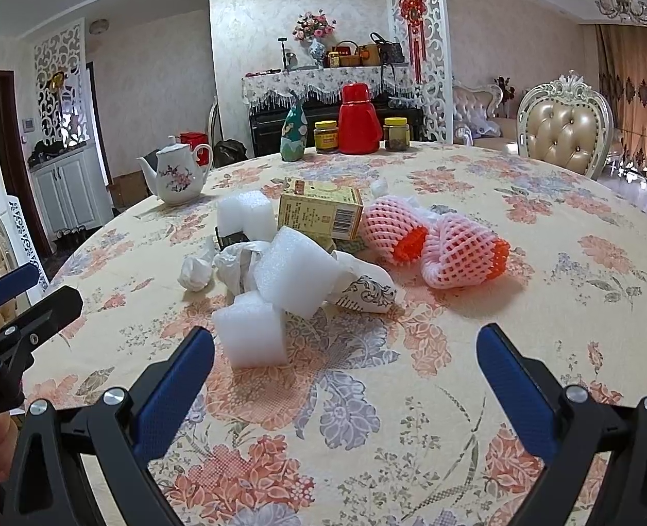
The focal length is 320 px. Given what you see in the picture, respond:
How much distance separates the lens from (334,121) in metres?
1.018

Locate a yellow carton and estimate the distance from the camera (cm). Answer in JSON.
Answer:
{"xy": [322, 210], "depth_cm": 37.1}

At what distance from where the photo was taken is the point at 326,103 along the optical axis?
2.503 metres

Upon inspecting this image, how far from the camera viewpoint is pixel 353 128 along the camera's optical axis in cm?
95.6

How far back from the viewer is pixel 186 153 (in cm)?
68.5

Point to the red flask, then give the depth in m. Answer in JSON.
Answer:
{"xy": [359, 122], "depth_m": 0.945}

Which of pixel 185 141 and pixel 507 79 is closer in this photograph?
pixel 185 141

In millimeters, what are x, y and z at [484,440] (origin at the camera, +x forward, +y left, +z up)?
(174, -107, -125)

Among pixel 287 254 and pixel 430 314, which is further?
pixel 430 314

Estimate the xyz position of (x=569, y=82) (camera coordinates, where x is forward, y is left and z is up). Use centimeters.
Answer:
(92.5, -109.4, 79.2)

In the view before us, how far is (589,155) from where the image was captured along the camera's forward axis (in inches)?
35.23

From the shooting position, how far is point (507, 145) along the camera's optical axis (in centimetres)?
262.4

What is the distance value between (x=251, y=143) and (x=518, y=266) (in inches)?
108.40

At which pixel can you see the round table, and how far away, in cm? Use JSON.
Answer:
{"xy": [579, 313], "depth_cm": 25.2}

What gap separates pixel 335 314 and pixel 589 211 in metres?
0.554

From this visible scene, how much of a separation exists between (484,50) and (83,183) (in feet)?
15.592

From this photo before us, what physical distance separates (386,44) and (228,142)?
1.736 metres

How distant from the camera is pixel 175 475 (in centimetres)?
17.2

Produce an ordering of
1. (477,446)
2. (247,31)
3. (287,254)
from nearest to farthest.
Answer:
1. (477,446)
2. (287,254)
3. (247,31)

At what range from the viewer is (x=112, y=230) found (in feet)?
2.075
